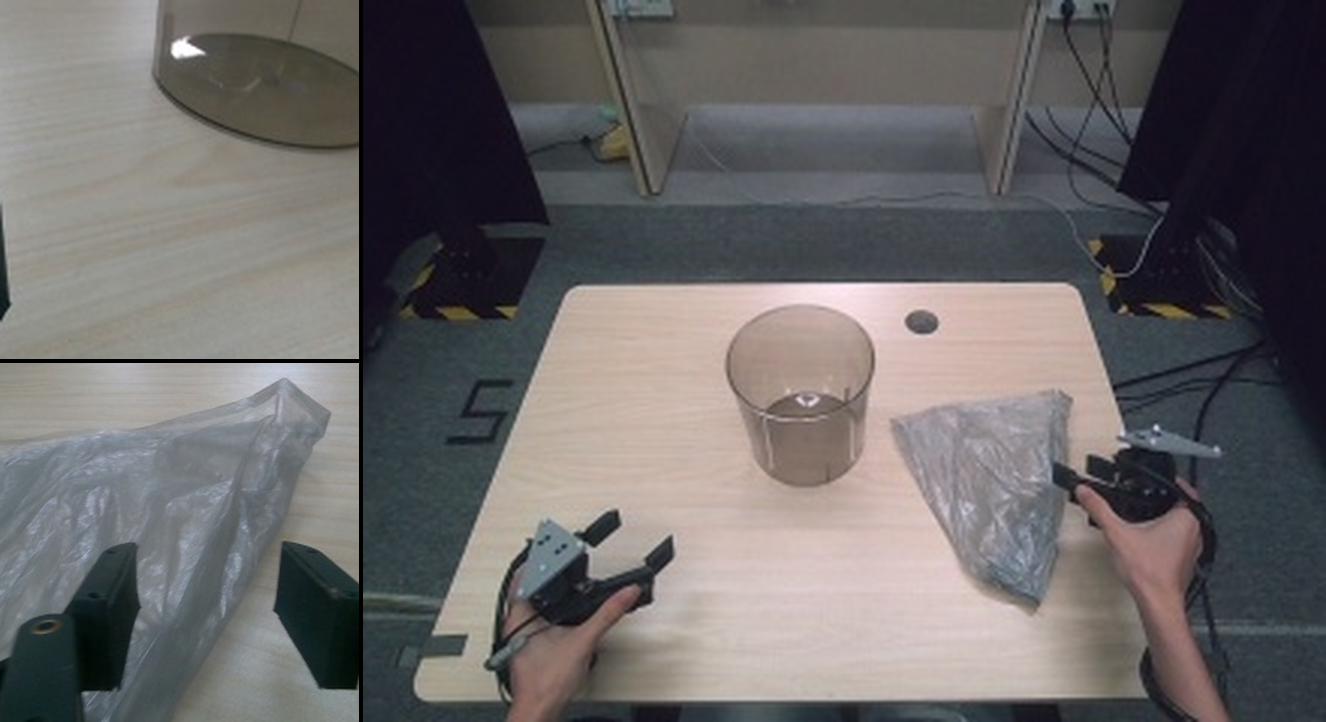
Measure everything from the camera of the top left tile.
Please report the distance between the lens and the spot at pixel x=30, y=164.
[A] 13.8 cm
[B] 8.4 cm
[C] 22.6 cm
[C] 22.6 cm
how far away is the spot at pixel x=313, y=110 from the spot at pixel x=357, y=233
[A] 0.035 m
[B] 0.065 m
[B] 0.065 m
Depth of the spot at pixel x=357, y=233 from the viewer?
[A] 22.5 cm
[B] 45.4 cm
[A] 22.5 cm
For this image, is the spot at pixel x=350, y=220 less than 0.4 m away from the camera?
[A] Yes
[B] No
[A] Yes
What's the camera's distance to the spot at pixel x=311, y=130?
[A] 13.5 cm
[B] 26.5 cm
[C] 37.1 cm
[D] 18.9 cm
[B] 26.5 cm
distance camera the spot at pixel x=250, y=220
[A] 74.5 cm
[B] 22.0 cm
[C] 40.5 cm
[B] 22.0 cm
